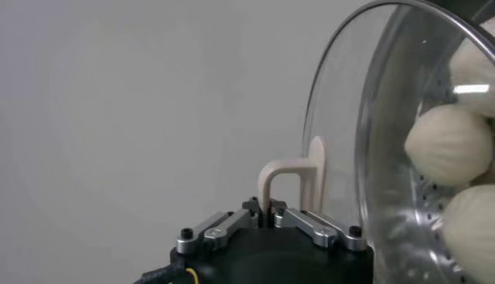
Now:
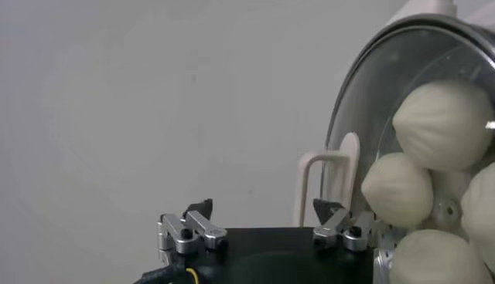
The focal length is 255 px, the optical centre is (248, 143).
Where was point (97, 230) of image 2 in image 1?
[138, 198]
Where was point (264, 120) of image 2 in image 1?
[296, 84]
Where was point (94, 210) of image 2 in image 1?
[134, 179]
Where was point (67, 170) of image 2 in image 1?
[106, 142]
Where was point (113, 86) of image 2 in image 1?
[143, 57]
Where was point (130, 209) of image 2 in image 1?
[167, 178]
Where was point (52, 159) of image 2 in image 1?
[92, 132]
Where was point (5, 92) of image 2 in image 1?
[45, 69]
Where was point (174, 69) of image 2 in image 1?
[202, 35]
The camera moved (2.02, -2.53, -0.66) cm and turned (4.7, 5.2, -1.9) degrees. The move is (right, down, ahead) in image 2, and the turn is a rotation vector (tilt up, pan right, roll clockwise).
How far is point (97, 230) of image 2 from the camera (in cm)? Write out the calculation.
In image 1: (138, 198)
Lens distortion: small
Corrected for the turn = (138, 198) rotated by (-4.7, -5.2, 1.9) degrees = (104, 219)
Parallax in y = 219 - 230 = -11 px
Pixels from centre = 219 - 143 = 76 px
Depth = (focal length * move down - pixels from centre * move ahead) / parallax = (255 * (-2.53) - 76 * (-0.66)) / (-11) = (-645.15 - (-50.16)) / (-11) = -594.99 / (-11) = 54.1 cm
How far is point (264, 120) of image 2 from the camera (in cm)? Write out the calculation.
In image 1: (296, 84)
Lens distortion: small
Corrected for the turn = (296, 84) rotated by (-4.7, -5.2, 1.9) degrees = (273, 107)
Parallax in y = 107 - 120 = -13 px
Pixels from centre = 107 - 143 = -36 px
Depth = (focal length * move down - pixels from centre * move ahead) / parallax = (255 * (-2.53) - (-36) * (-0.66)) / (-13) = (-645.15 - 23.76) / (-13) = -668.91 / (-13) = 51.5 cm
